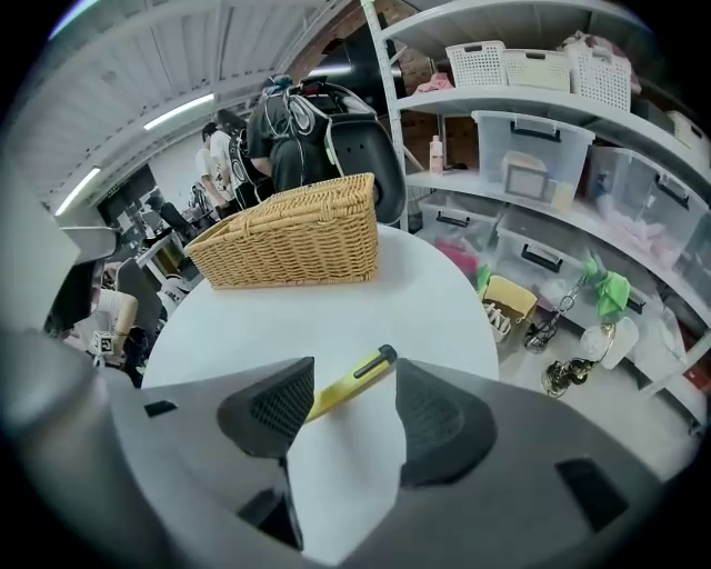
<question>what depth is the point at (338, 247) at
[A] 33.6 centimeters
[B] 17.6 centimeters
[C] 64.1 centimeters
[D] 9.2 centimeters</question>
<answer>B</answer>
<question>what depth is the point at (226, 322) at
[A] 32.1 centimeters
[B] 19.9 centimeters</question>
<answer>B</answer>
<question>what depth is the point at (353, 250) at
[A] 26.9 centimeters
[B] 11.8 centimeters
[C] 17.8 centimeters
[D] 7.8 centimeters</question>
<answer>C</answer>
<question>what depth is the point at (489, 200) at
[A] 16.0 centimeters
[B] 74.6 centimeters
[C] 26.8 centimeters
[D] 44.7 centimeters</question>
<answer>B</answer>
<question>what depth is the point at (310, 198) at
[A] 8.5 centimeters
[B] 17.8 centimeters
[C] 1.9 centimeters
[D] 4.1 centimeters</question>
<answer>B</answer>
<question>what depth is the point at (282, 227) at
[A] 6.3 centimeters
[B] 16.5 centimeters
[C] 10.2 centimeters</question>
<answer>B</answer>
